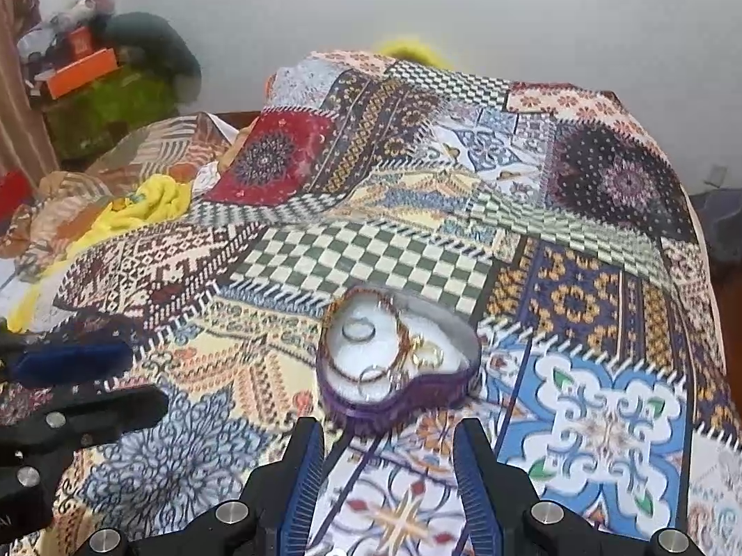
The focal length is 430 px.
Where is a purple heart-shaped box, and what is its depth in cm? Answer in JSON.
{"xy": [397, 402], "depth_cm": 23.9}
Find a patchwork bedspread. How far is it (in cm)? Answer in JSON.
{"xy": [606, 423], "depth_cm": 24.6}
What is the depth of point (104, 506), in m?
0.21
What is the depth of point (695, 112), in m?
1.08
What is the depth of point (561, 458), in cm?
23.2
